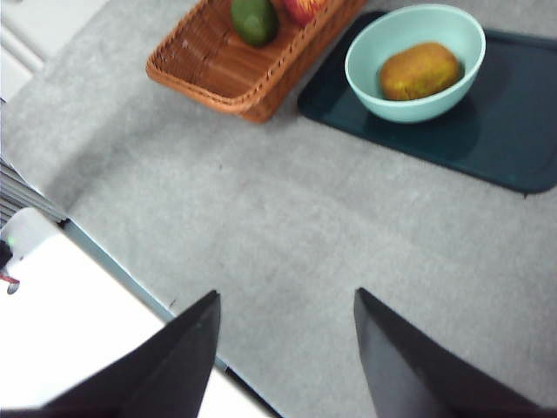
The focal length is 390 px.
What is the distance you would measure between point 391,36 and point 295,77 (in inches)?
4.46

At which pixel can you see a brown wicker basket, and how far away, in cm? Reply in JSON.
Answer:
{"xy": [236, 61], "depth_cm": 51.8}

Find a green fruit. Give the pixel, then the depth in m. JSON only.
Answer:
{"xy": [254, 19], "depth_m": 0.472}

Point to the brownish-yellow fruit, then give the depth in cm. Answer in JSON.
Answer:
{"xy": [418, 71], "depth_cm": 35.6}

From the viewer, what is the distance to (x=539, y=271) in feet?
0.95

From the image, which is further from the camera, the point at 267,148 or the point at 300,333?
the point at 267,148

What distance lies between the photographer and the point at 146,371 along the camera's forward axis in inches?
3.05

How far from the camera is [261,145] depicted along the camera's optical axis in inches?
17.45

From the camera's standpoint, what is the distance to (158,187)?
1.536 ft

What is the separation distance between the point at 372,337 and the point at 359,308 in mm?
11

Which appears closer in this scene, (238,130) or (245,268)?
(245,268)

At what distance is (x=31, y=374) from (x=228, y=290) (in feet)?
0.76

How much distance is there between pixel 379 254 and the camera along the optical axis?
13.30 inches

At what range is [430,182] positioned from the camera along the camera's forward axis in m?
0.35

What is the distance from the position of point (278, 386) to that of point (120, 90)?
1.592 ft

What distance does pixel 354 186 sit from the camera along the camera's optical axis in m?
0.38

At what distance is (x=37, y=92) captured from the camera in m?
0.68

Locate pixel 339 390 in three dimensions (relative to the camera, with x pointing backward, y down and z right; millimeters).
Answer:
(-300, 139, 41)

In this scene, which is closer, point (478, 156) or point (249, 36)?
point (478, 156)

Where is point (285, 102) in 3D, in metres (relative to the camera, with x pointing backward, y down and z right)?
(-0.462, -0.124, -0.001)

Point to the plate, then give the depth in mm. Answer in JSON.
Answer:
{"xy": [513, 140], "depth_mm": 340}
